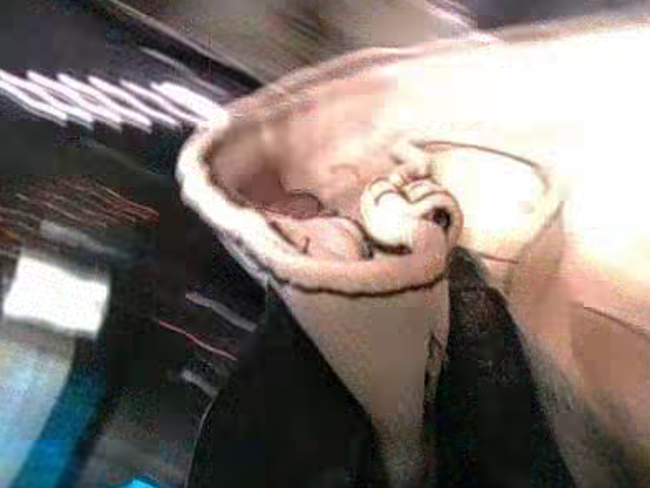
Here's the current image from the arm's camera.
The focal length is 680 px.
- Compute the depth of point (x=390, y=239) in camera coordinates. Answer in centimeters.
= 7.0
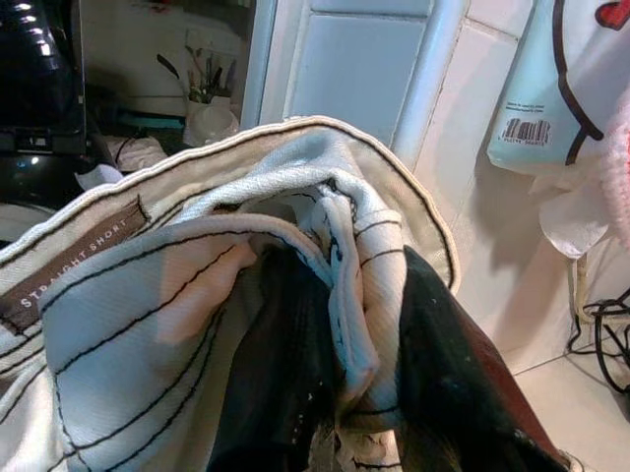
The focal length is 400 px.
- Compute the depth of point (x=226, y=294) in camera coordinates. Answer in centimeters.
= 8.1
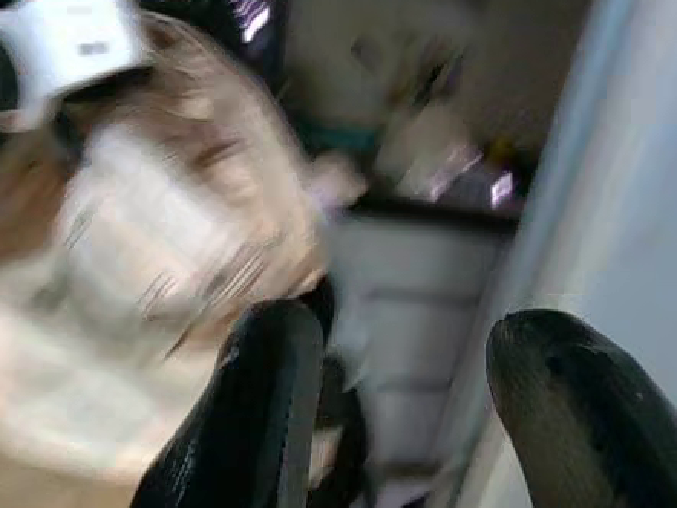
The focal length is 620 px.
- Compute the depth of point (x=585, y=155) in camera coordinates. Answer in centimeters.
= 37.2
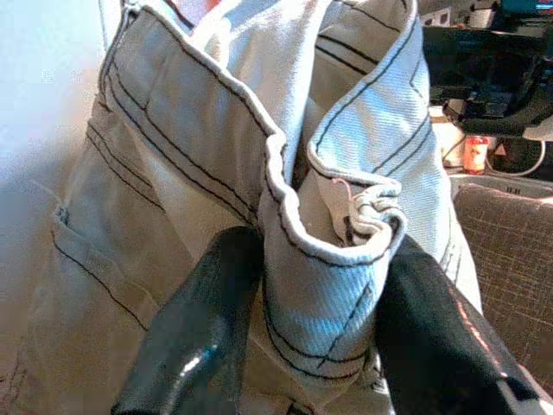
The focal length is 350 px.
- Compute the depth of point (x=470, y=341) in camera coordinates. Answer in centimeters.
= 5.7
